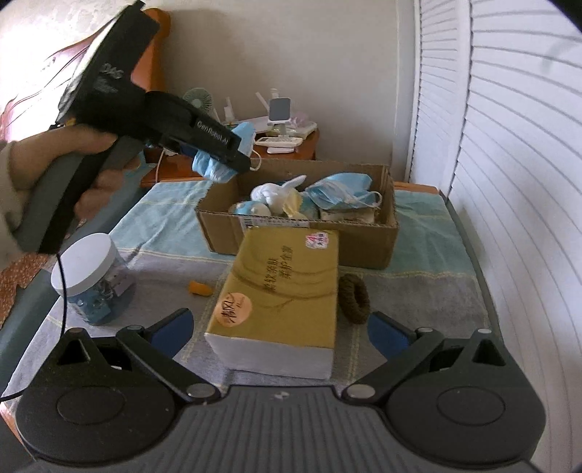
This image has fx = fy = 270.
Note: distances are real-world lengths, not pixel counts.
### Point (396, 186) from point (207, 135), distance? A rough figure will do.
356 mm

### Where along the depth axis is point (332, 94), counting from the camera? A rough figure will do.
808 mm

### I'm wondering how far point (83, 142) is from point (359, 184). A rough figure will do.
263 mm

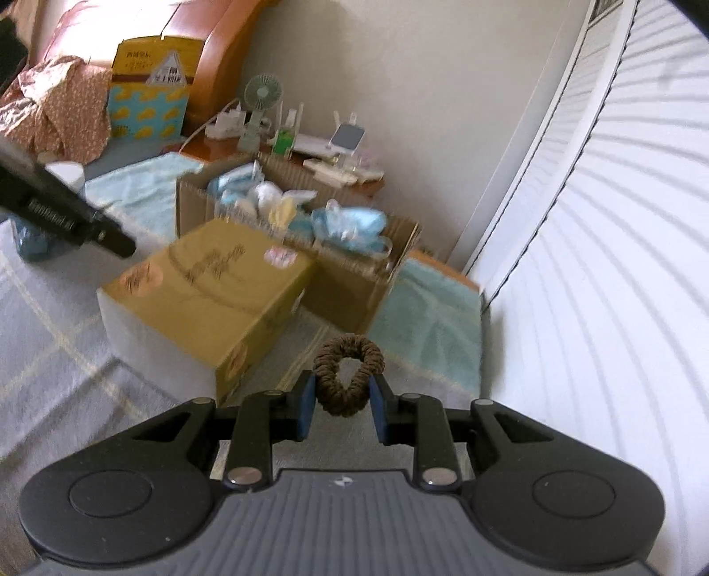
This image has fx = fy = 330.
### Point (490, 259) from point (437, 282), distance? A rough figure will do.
388 mm

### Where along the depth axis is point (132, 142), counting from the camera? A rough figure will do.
674 mm

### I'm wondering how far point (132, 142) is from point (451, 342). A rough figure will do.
892 mm

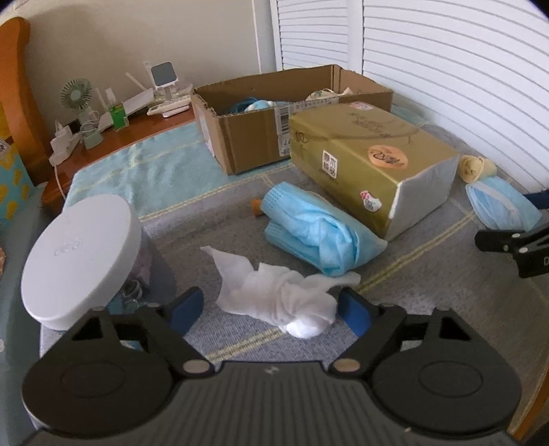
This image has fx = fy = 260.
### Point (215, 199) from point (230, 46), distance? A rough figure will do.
813 mm

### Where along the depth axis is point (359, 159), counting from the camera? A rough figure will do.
166 mm

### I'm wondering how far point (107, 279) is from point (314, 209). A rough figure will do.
130 mm

